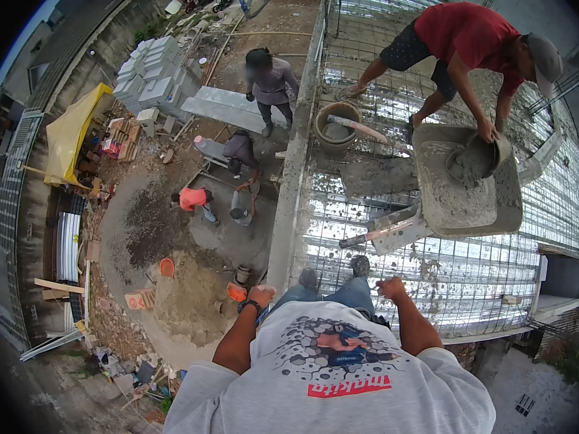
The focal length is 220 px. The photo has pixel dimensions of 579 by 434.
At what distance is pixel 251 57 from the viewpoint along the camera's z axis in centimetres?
155.0

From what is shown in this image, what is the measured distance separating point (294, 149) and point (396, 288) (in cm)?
153.0

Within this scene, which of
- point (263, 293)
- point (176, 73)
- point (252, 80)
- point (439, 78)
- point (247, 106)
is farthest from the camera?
point (176, 73)

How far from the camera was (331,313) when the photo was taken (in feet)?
1.47

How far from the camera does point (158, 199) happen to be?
15.674 ft

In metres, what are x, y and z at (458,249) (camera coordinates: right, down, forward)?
(1.243, 0.237, 1.283)

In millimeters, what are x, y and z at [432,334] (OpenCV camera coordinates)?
(320, 270, 377)

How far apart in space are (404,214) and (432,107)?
783mm

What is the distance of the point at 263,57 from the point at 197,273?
4.08 meters

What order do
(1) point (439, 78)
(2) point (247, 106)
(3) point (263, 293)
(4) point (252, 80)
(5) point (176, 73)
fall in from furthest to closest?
(5) point (176, 73) → (2) point (247, 106) → (4) point (252, 80) → (1) point (439, 78) → (3) point (263, 293)

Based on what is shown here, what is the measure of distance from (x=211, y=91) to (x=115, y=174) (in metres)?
4.37

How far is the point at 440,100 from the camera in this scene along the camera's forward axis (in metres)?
1.01

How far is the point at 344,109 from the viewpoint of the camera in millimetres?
1201

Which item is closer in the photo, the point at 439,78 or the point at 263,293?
the point at 263,293

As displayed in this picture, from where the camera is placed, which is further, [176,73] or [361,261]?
[176,73]

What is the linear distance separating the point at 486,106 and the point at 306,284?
2.40 metres

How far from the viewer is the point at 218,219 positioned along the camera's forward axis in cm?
442.0

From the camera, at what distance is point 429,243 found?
1.33 metres

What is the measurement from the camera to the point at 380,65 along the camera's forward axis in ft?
3.62

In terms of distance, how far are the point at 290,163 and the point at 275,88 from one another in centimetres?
85.3

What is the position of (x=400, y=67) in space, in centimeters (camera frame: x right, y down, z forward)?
(67.0, -94.8, 102.5)

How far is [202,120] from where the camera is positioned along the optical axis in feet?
17.51
